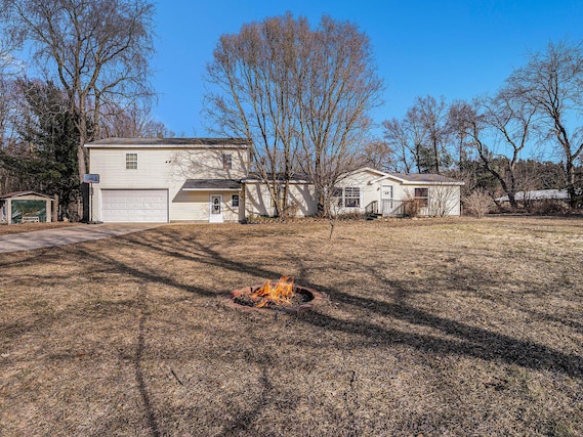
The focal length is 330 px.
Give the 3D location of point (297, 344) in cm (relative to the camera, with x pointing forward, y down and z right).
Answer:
(305, 117, 6)

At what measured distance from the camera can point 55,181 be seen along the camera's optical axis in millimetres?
22784

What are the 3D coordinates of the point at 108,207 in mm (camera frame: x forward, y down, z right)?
(19891, -685, -11157)

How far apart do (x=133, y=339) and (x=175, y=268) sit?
3.39 meters

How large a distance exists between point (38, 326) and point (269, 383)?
2699mm

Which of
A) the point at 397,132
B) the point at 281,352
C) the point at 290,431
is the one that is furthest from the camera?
the point at 397,132

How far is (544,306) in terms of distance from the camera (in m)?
4.05

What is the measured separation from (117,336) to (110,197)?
19.3 m

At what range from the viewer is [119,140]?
20.9 meters

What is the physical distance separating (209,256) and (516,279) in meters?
6.13

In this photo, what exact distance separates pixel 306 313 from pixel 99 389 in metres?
2.20

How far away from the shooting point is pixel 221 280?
18.0 ft

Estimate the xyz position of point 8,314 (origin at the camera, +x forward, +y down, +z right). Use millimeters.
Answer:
(3764, 1112, -3266)

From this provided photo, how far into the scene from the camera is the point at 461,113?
3275cm

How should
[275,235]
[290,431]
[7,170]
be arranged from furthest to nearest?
1. [7,170]
2. [275,235]
3. [290,431]

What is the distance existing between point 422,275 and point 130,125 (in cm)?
3063

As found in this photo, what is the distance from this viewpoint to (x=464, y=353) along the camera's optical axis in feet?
9.35

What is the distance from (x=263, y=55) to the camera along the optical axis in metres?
18.7

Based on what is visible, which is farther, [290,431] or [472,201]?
[472,201]

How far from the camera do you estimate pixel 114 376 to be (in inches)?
97.4

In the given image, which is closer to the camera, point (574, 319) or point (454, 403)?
point (454, 403)

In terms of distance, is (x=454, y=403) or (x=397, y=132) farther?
(x=397, y=132)

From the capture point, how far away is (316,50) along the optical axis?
738 inches
